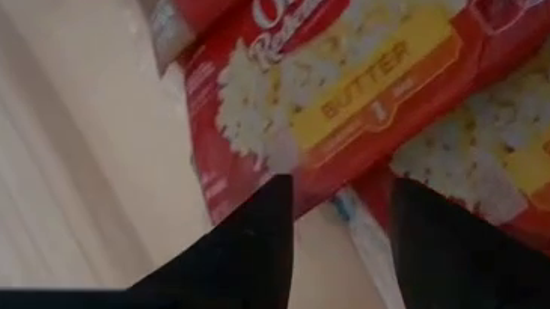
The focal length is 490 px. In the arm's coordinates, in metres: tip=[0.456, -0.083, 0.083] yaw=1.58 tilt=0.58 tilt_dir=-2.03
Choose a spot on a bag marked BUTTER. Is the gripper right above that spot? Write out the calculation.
Bag marked BUTTER: at (377, 88)
Going straight down, the gripper lands at: (434, 153)
Offset right in the picture ≈ -0.013 m
Offset up in the picture ≈ 0.024 m
Picture right, in the arm's axes = (cos(yaw), sin(yaw)) = (cos(1.58), sin(1.58)) = (-0.009, 1.000)
Picture up, in the arm's axes = (-sin(yaw), cos(yaw)) = (-1.000, -0.009)
Move = offset right × picture right + offset up × picture up = -0.013 × (-0.009, 1.000) + 0.024 × (-1.000, -0.009) = (-0.024, -0.013) m
Goal = tip + move = (0.456, -0.083) + (-0.024, -0.013) = (0.432, -0.096) m
Distance to move = √((-0.024)² + (-0.013)²) = 0.027 m
Lined up (within 0.02 m)? 0.027 ≥ 0.02, so no
